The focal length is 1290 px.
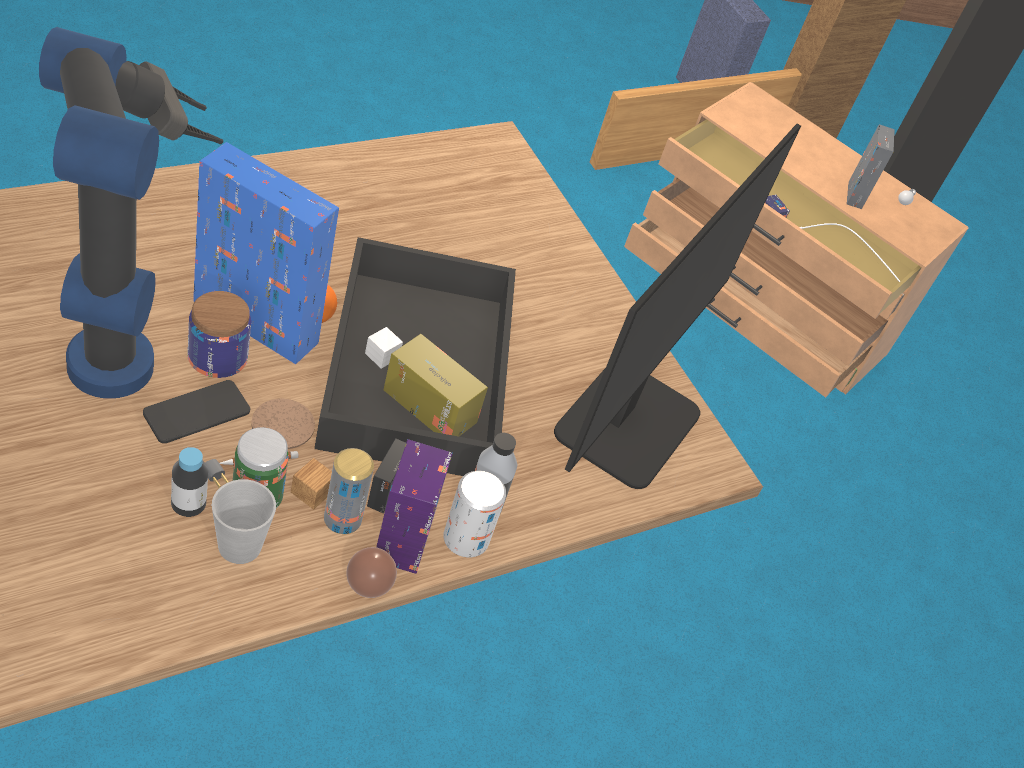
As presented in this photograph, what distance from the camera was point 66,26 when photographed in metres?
3.622

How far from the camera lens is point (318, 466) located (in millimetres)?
1791

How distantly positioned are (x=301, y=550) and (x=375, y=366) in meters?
0.357

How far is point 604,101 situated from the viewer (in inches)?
155.25

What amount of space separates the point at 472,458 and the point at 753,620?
46.46 inches

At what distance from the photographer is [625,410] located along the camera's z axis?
197.1cm

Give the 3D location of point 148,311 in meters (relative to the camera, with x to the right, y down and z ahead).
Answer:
(-0.509, -0.102, 1.803)

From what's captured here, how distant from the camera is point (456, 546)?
1.780 meters

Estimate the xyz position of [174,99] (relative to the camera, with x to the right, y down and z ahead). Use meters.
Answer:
(-0.537, -0.452, 2.046)

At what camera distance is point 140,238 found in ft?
6.764

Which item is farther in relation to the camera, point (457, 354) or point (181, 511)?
point (457, 354)

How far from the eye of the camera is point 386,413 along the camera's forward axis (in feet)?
6.336

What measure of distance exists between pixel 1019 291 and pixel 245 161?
2702mm

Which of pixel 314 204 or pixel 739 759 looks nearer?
pixel 314 204

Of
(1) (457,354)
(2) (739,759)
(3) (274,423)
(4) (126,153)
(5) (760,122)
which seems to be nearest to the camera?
(4) (126,153)

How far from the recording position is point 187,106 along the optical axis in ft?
11.515

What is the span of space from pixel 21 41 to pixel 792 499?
240.2 cm
